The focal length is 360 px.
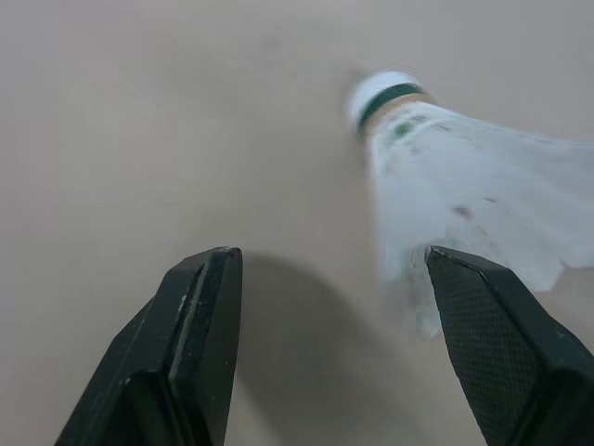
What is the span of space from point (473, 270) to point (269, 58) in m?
0.104

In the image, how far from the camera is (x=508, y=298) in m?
0.067

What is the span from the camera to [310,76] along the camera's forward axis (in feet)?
0.427

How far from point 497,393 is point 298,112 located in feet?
0.318

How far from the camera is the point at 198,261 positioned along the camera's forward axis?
8.2cm

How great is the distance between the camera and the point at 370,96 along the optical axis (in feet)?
0.403

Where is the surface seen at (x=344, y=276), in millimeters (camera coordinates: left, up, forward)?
(-13, -15, 105)

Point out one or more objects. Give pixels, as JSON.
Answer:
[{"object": "shuttlecock", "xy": [464, 186]}]

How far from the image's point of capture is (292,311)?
0.100m

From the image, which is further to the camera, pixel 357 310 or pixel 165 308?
pixel 357 310

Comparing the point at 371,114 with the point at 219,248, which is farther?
the point at 371,114

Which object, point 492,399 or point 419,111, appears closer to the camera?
point 492,399

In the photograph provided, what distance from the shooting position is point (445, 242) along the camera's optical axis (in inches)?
4.31

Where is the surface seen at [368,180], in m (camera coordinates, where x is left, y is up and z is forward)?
(-0.022, 0.014, 0.115)

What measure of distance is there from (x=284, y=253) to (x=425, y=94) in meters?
0.075

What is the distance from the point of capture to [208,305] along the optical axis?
0.067m

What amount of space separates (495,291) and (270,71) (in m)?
0.104

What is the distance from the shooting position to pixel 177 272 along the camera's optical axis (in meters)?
0.074
